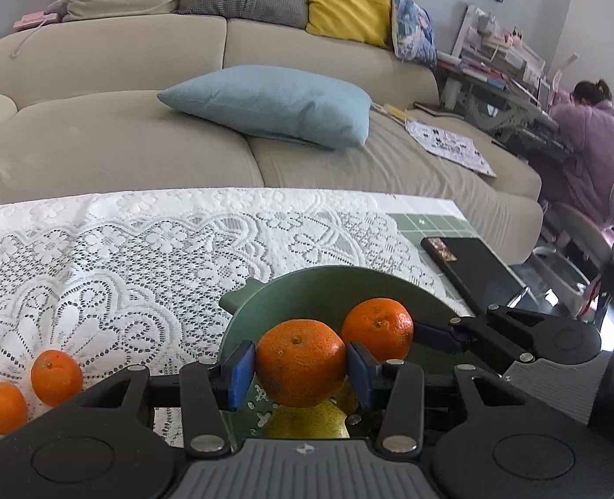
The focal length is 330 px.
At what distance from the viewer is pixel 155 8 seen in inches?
32.22

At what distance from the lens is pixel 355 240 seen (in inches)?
17.16

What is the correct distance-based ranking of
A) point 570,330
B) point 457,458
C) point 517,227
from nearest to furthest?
point 457,458
point 570,330
point 517,227

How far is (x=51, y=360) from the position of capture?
0.553ft

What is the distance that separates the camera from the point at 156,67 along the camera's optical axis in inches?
34.49

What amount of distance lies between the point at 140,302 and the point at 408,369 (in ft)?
0.849

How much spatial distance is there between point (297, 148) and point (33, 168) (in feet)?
1.697

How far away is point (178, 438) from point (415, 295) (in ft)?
0.699

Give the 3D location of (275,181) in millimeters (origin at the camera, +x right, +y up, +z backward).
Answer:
(-55, 122, -572)

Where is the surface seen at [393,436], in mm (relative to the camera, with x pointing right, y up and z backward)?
(19, -40, -61)

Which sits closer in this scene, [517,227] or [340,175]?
[340,175]

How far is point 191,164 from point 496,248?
865 mm

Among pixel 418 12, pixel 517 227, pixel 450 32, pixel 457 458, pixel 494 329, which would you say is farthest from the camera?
pixel 450 32

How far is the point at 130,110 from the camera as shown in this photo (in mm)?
623

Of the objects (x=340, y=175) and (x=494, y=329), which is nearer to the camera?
(x=494, y=329)

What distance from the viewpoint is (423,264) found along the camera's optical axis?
1.420ft

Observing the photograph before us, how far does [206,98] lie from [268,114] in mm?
137

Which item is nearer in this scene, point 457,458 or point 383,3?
point 457,458

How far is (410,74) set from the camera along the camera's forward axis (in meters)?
1.241

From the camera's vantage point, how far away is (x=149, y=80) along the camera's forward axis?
88.4 cm

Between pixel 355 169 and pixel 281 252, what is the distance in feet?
1.101

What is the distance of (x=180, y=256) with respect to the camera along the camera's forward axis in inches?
13.24

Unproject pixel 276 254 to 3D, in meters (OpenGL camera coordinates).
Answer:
(-0.035, -0.006, -0.375)
